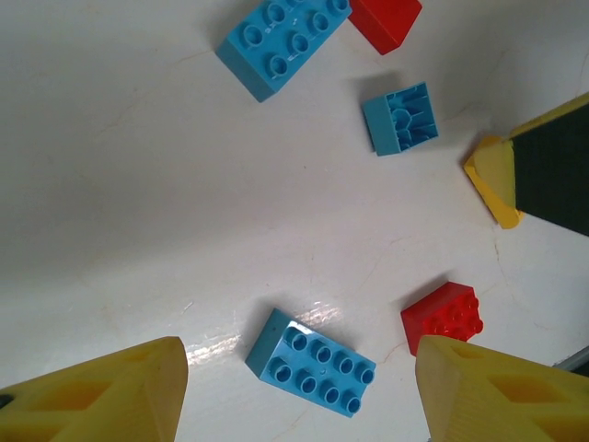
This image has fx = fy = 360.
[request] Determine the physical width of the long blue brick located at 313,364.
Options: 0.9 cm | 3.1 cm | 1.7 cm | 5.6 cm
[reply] 3.1 cm
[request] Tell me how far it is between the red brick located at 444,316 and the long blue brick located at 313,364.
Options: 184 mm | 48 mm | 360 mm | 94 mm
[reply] 94 mm
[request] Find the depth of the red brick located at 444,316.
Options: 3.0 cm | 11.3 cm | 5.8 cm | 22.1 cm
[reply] 22.1 cm
